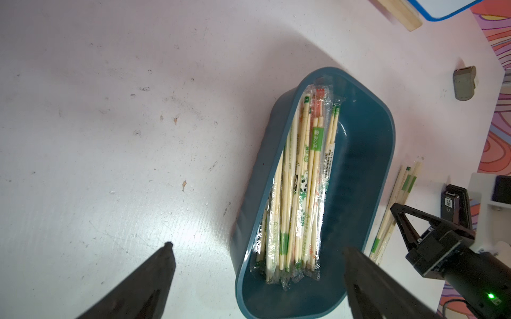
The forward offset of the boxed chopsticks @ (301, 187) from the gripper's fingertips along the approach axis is 0.123 meters.
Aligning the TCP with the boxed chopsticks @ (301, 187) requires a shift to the right.
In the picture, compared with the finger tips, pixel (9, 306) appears lower.
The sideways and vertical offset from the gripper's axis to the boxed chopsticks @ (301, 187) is 0.058 meters right and 0.045 meters down.
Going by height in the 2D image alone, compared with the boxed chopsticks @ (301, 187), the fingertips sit lower.
